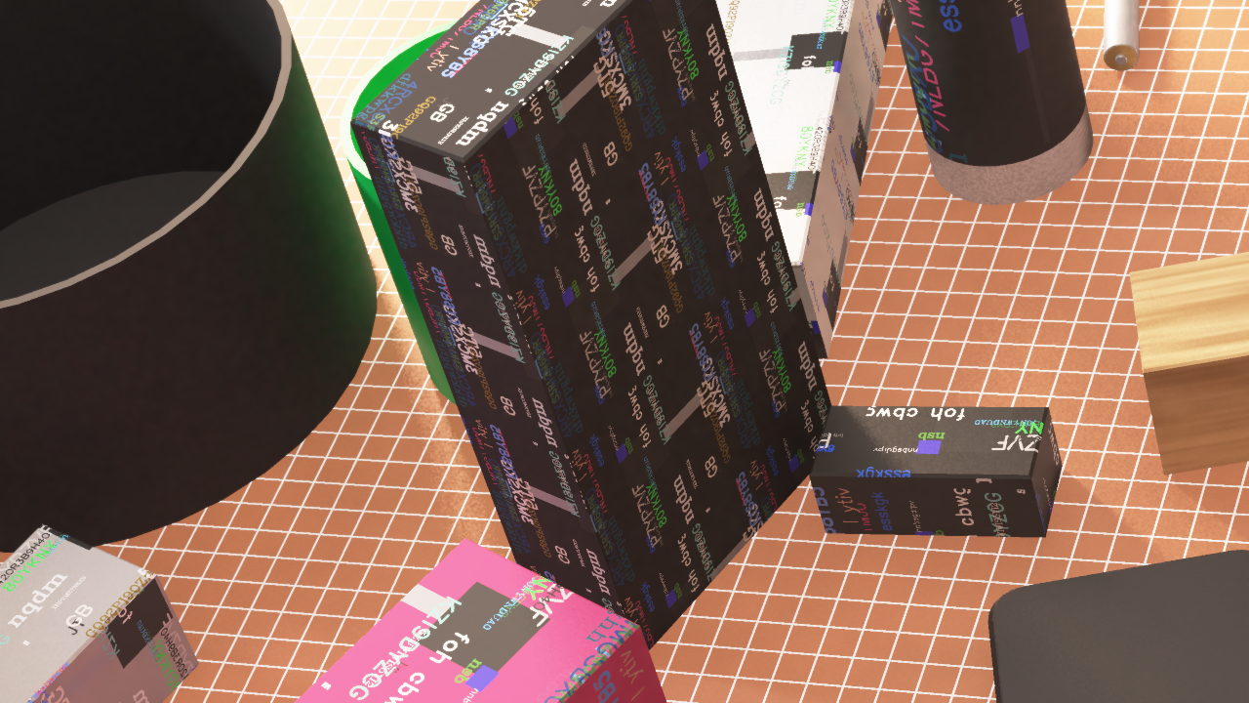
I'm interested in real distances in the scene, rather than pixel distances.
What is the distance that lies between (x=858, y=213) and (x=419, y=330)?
13.6cm

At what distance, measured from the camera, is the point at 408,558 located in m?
1.049

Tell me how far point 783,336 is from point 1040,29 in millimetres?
128

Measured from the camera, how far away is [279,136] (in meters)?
1.056

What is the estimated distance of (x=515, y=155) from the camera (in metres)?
0.897

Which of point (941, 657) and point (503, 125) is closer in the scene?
point (503, 125)

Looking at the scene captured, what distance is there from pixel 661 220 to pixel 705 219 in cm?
1.8

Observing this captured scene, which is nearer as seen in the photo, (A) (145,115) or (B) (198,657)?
(B) (198,657)

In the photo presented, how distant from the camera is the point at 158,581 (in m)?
1.015

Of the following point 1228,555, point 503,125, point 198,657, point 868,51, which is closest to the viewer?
point 503,125

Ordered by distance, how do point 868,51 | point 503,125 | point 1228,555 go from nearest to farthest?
point 503,125 → point 1228,555 → point 868,51

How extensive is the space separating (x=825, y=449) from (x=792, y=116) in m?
0.126

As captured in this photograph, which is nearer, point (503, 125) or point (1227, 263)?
point (503, 125)

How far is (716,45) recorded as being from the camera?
944 millimetres

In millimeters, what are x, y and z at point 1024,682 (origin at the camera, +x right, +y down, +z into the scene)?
(101, 83, 950)

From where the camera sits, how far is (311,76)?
1225mm

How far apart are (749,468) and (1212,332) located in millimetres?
128

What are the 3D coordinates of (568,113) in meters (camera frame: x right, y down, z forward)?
(-0.014, -0.057, 0.907)

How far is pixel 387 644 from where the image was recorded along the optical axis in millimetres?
911

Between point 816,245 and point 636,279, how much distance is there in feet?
0.406

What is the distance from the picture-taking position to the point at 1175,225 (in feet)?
3.519

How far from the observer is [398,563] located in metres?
1.049

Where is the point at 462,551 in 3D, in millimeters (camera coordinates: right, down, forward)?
(-40, 49, 929)
